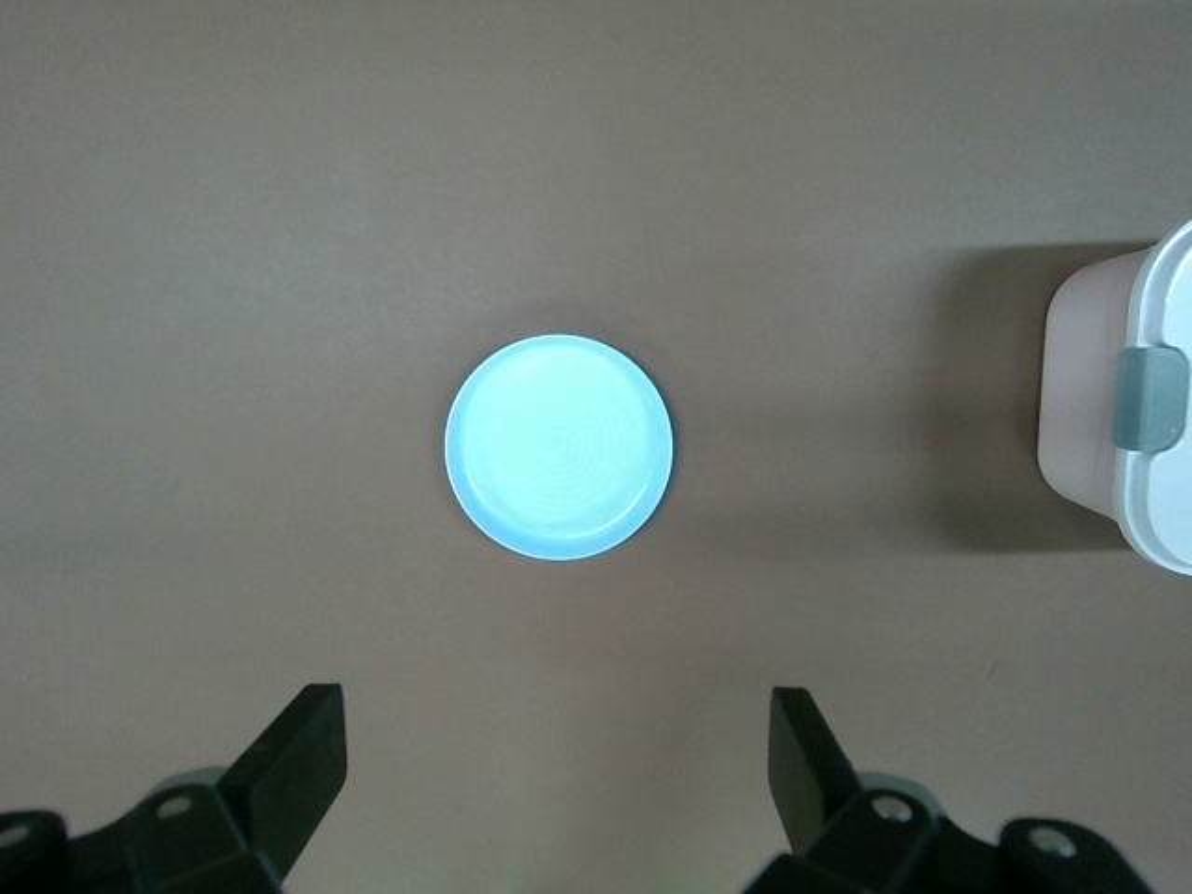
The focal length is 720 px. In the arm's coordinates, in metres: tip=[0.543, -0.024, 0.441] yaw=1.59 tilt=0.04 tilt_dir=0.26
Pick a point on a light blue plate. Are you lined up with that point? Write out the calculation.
Light blue plate: at (561, 442)
Going straight down, the gripper lands at: (585, 464)
Offset right in the image ≈ -0.020 m
Offset up in the image ≈ 0.019 m
Image right, in the arm's axes = (cos(yaw), sin(yaw)) = (cos(1.59), sin(1.59)) = (-0.019, 1.000)
Image up, in the arm's axes = (-sin(yaw), cos(yaw)) = (-1.000, -0.019)
Move = offset right · image right + offset up · image up = -0.020 · (-0.019, 1.000) + 0.019 · (-1.000, -0.019) = (-0.019, -0.020) m
New position = tip + move = (0.543, -0.024) + (-0.019, -0.020) = (0.524, -0.044) m
Distance to move = √((-0.019)² + (-0.020)²) = 0.028 m
Lined up (within 0.02 m)? 0.028 ≥ 0.02, so no
